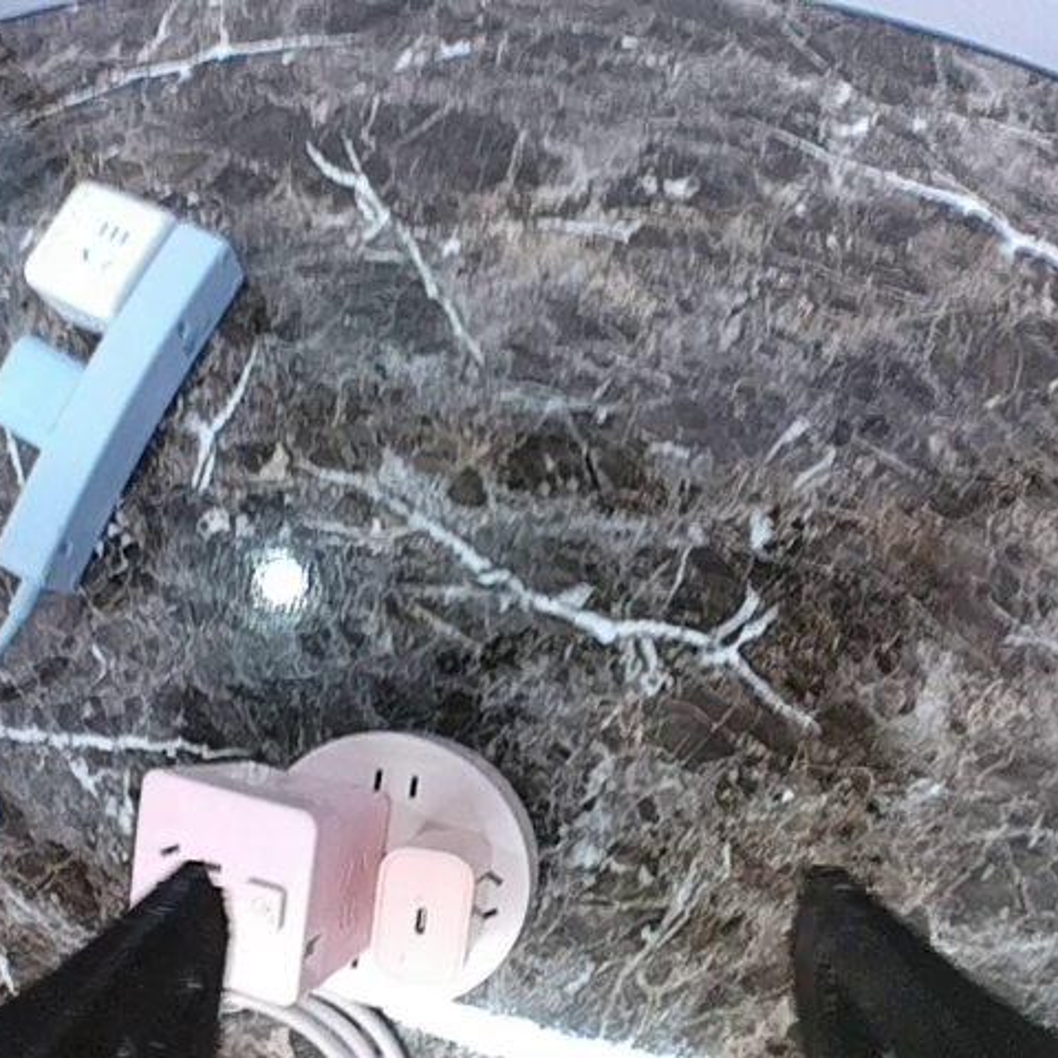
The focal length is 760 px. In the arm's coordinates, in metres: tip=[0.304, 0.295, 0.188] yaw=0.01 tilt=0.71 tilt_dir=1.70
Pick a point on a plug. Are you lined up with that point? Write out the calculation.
Plug: at (106, 232)
Spot straight below the gripper: (566, 799)
Error right in the picture ≈ -0.191 m
Error up in the picture ≈ 0.228 m
Picture right, in the arm's axes = (cos(yaw), sin(yaw)) = (cos(0.01), sin(0.01)) = (1.000, 0.010)
Picture up, in the arm's axes = (-sin(yaw), cos(yaw)) = (-0.010, 1.000)
Move = error right × picture right + error up × picture up = -0.191 × (1.000, 0.010) + 0.228 × (-0.010, 1.000) = (-0.193, 0.226) m
New position = tip + move = (0.304, 0.295) + (-0.193, 0.226) = (0.111, 0.521) m
Distance to move = √((-0.193)² + 0.226²) = 0.297 m
Lined up (within 0.02 m)? 0.297 ≥ 0.02, so no
